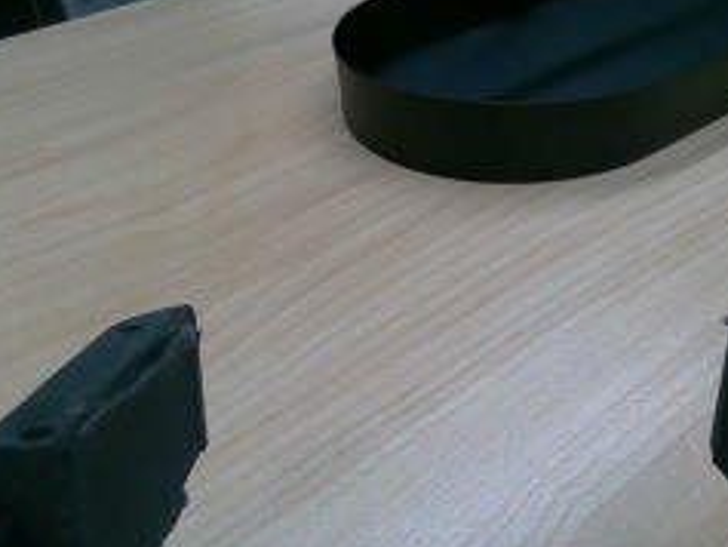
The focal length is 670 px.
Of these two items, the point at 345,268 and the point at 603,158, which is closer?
the point at 345,268

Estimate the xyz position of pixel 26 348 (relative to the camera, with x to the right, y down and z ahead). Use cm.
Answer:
(-10.1, 2.3, 20.2)

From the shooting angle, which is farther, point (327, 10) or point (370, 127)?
point (327, 10)

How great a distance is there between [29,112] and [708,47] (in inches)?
13.02

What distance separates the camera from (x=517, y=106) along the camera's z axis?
0.732 feet

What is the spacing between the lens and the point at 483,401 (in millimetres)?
166

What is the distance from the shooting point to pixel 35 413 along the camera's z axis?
6.8 cm

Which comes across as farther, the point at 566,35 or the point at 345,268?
the point at 566,35

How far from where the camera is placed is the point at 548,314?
18.7 cm

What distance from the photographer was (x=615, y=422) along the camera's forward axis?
0.155 metres

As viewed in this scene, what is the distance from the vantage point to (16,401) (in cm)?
18.5

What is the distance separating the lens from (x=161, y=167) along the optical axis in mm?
281

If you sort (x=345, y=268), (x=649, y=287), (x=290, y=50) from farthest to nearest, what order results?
(x=290, y=50), (x=345, y=268), (x=649, y=287)

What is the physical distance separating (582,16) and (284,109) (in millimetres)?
171

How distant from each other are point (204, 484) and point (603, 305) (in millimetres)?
117

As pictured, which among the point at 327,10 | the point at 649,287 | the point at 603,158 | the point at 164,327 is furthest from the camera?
the point at 327,10

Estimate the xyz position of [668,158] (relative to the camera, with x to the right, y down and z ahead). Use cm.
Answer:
(11.3, -4.2, 24.3)

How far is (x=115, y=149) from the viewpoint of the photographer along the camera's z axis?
29.9 centimetres

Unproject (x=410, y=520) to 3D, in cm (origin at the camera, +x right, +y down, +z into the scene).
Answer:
(1.0, 5.4, 14.2)

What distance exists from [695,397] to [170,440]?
12.9 centimetres

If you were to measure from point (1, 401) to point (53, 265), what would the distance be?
0.205ft

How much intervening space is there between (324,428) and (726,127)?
20.0 cm

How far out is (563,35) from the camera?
0.340m
